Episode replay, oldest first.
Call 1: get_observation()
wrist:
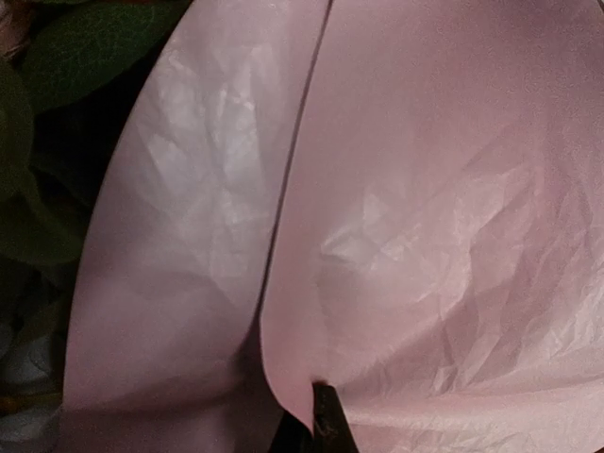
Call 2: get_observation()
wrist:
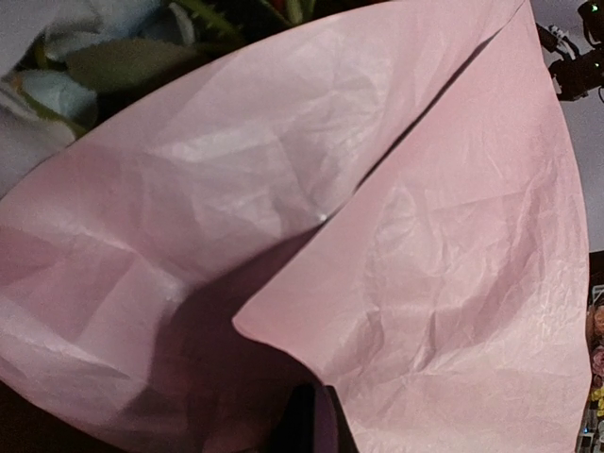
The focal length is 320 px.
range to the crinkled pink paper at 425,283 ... 4.1 inches
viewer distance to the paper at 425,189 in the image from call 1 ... 3.8 inches
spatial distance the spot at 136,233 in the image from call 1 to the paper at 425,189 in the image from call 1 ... 3.4 inches
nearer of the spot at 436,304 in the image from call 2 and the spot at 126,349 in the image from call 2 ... the spot at 126,349 in the image from call 2
